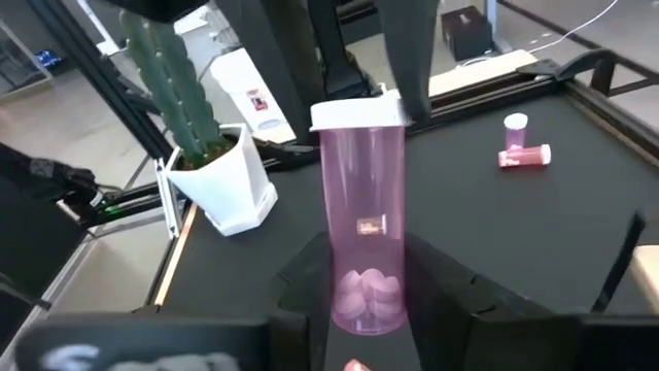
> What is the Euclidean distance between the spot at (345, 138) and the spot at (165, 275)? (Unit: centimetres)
Around 56.0cm.
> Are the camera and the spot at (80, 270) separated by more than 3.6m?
No
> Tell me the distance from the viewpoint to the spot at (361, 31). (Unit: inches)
The camera is 135.1in from the spot at (361, 31).
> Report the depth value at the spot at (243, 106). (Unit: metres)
2.343m from the camera.
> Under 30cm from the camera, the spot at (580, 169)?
No
